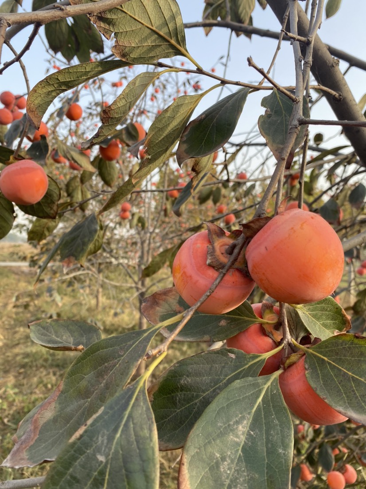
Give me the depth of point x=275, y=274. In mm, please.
267 mm from the camera.

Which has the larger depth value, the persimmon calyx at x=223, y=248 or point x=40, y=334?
point x=40, y=334

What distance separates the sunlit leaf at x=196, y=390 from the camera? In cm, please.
Approximately 29.7 cm.

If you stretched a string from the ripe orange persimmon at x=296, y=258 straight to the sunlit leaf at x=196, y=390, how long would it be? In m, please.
~0.114 m

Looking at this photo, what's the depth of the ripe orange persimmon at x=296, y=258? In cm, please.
About 26.4 cm.

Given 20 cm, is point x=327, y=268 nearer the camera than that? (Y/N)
N

